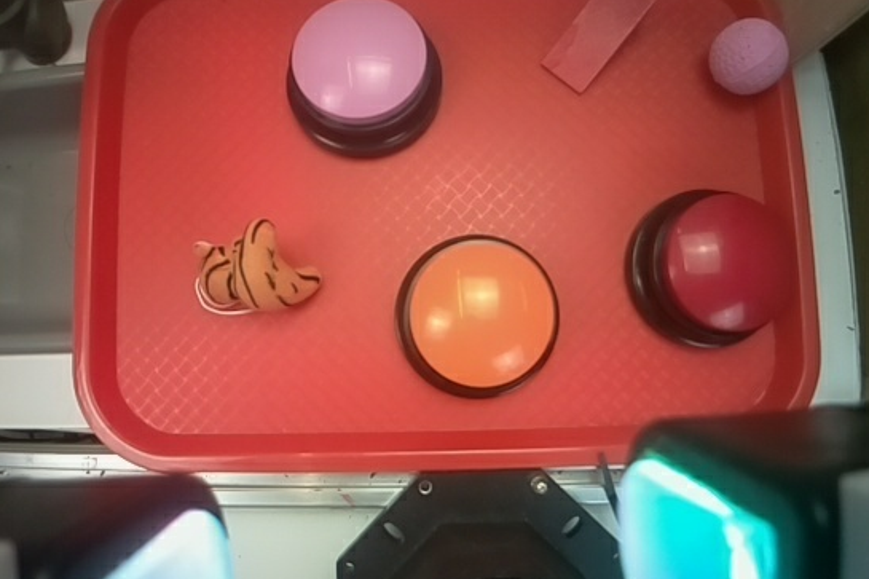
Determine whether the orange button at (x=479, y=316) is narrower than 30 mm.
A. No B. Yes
A

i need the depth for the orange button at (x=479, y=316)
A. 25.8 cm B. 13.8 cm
A

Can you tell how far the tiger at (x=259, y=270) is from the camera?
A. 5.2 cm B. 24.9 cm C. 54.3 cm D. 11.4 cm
B

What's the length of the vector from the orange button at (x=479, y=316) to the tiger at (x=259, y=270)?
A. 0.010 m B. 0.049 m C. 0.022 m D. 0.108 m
D

